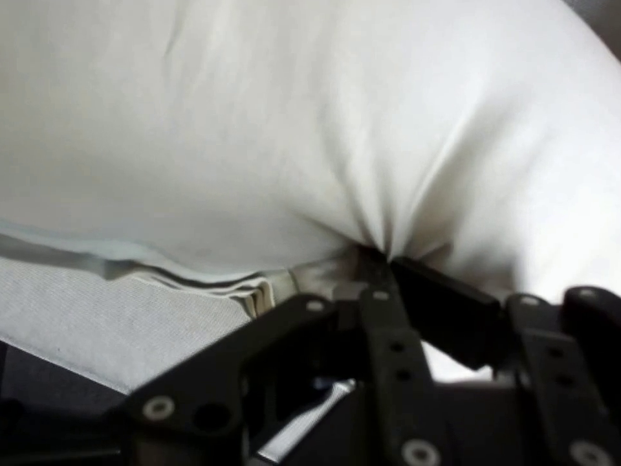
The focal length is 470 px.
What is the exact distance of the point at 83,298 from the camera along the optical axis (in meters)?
0.366

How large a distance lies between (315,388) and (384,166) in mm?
77

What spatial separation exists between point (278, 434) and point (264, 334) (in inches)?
1.05

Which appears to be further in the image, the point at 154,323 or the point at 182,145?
the point at 154,323

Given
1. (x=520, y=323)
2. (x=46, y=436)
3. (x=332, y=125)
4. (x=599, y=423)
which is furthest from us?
(x=46, y=436)

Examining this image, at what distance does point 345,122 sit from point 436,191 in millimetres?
39

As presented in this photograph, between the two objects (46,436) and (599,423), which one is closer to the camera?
(599,423)

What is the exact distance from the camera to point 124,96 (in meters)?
0.180

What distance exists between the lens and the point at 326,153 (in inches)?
6.50

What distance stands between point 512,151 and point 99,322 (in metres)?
0.339

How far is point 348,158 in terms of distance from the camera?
6.41 inches

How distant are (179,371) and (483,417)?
0.059 meters

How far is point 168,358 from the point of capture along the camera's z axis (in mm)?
388

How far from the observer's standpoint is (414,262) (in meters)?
0.155

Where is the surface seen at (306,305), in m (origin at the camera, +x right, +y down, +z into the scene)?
(-0.001, 0.018, 0.120)

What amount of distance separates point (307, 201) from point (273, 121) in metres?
0.031

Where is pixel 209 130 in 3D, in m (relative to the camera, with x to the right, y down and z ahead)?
(-0.038, -0.038, 0.176)

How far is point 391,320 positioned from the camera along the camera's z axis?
0.112 metres

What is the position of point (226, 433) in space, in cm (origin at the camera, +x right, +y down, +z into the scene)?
(-1.5, 3.7, 8.6)

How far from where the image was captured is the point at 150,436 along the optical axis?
78 millimetres

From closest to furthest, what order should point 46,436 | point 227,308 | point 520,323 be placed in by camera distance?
1. point 520,323
2. point 227,308
3. point 46,436

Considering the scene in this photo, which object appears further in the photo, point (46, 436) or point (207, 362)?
point (46, 436)

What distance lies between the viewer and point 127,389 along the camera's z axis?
41.7cm
